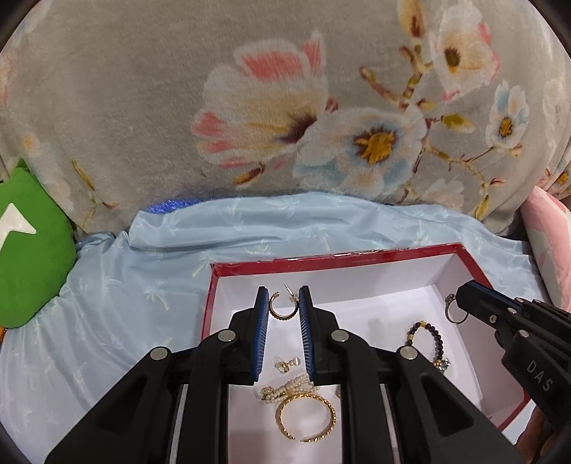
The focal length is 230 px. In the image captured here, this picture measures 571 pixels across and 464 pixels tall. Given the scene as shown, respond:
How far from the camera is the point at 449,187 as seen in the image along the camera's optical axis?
1.213ft

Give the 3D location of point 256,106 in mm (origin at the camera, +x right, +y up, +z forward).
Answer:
(-36, 155, 247)

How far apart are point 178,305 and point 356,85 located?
14.67 inches

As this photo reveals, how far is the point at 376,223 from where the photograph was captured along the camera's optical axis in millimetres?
338

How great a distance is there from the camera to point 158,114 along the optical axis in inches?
9.03

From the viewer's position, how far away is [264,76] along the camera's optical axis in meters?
0.215

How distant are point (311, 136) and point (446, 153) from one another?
0.825 ft

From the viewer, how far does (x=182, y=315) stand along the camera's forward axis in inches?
10.36

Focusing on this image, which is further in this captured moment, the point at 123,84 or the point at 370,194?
the point at 370,194

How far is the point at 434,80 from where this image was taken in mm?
210

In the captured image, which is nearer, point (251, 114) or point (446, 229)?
point (251, 114)

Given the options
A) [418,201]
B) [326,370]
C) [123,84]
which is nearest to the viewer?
[326,370]

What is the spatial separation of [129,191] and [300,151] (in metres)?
0.286

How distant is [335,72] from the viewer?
21.7 centimetres

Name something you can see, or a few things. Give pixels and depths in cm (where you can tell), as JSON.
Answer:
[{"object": "red box", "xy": [334, 256], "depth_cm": 23.2}, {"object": "grey floral cushion", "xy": [283, 106], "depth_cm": 25.0}, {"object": "gold hoop earring", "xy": [282, 311]}, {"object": "small stud", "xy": [286, 366], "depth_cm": 21.9}, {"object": "dark bead bracelet", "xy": [429, 341]}, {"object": "thin ring", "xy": [454, 309]}]

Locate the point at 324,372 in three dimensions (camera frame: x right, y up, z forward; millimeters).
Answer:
(13, -47, 64)

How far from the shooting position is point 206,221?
33.7 centimetres

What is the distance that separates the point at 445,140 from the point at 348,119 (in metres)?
0.189
